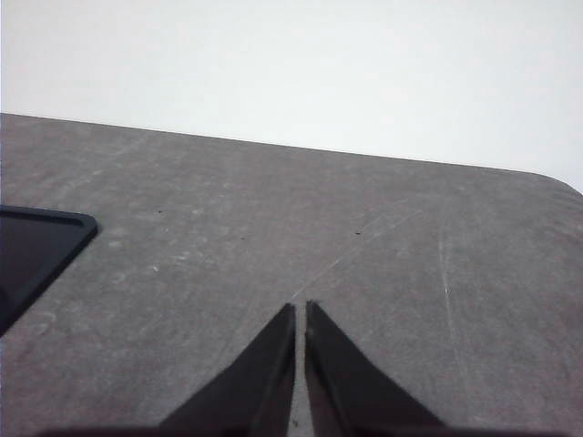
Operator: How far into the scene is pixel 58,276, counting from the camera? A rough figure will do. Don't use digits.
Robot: Three hundred fifty millimetres.
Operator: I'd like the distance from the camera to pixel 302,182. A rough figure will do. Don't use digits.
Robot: Five hundred eighty-eight millimetres.
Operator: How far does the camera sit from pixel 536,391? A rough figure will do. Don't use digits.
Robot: Two hundred ninety-five millimetres.
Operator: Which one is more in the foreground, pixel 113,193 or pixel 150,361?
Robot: Pixel 150,361.
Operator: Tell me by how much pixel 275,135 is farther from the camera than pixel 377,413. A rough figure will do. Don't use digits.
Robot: Six hundred forty-three millimetres.
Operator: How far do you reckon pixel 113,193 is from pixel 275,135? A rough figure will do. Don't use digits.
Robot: Three hundred six millimetres.
